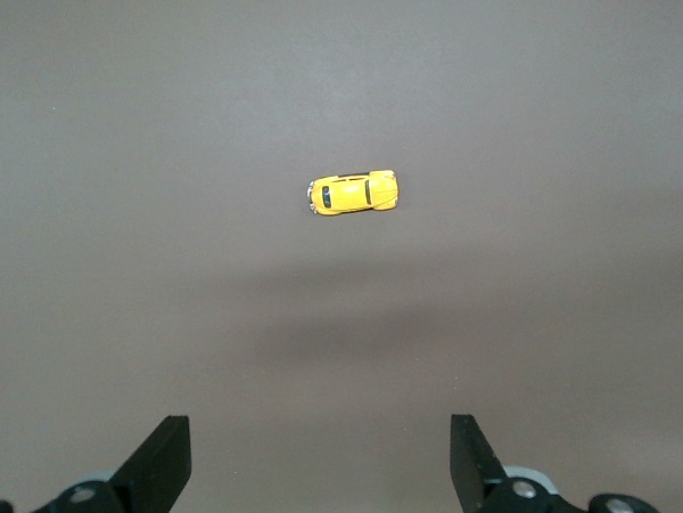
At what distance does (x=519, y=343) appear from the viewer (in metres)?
0.596

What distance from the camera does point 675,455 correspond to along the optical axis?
2.071 feet

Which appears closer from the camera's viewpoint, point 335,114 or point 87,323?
point 335,114

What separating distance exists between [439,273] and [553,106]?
0.248 metres

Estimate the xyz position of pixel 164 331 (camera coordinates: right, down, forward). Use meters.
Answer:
(-0.235, 0.099, 0.590)

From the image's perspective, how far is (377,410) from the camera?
0.616 meters

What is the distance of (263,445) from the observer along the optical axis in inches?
24.62

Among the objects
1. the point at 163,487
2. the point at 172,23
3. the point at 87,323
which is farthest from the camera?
the point at 87,323

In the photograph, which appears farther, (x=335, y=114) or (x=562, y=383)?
(x=562, y=383)

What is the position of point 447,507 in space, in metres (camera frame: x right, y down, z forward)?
(0.158, 0.373, 0.649)

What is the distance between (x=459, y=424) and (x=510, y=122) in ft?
1.555

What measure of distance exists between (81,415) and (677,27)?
2.994ft

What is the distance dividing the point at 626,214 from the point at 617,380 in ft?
0.764

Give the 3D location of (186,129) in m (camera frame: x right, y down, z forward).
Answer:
(-0.189, -0.154, 0.537)

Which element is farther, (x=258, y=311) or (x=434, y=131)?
(x=258, y=311)

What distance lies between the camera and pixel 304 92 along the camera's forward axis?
0.529 metres

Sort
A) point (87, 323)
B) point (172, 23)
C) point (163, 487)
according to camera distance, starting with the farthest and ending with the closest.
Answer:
point (87, 323), point (172, 23), point (163, 487)

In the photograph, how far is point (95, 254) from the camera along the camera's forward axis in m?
0.568

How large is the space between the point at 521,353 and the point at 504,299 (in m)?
0.084

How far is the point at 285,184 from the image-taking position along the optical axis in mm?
552

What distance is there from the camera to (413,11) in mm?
511

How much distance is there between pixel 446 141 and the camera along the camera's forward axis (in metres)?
0.541

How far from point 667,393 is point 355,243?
19.43 inches
